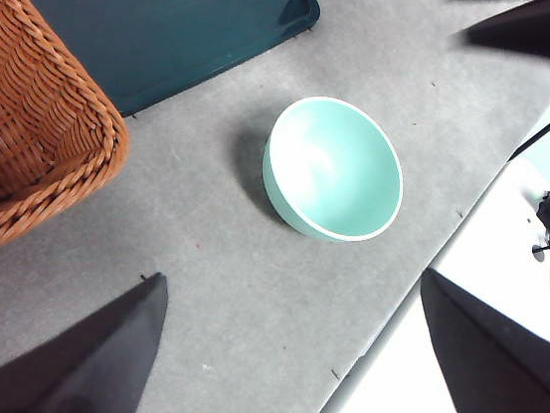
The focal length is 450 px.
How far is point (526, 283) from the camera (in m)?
0.480
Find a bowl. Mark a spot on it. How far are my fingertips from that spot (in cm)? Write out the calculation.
Where the fingertips would meet: pixel (299, 283), depth ≈ 12.3 cm
Bowl: pixel (333, 168), depth ≈ 41.6 cm
Forward = object depth − fingertip depth = 41.6 − 12.3 = 29.3 cm
Right of the fingertips ≈ 3.4 cm
Down from the fingertips ≈ -3.5 cm
Distance = √(forward² + right² + down²) = √(29.3² + 3.4² + (-3.5)²) = 29.7 cm
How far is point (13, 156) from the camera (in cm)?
29.0
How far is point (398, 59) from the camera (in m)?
0.526
